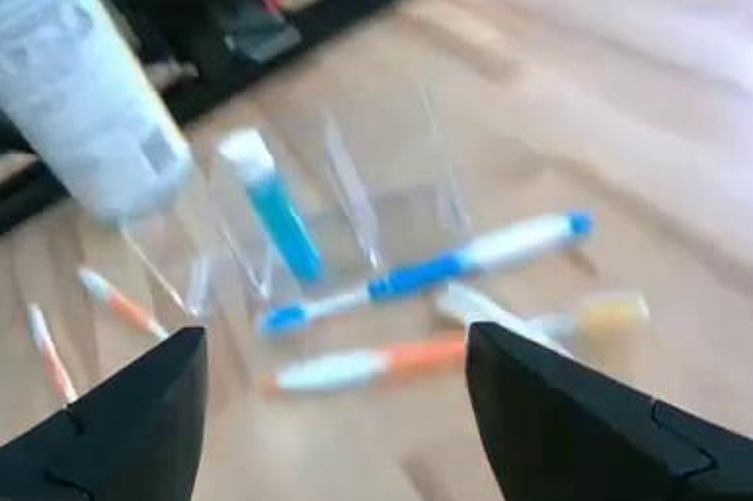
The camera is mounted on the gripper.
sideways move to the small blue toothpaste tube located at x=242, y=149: 4 centimetres left.
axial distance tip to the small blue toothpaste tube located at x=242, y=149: 24 centimetres.
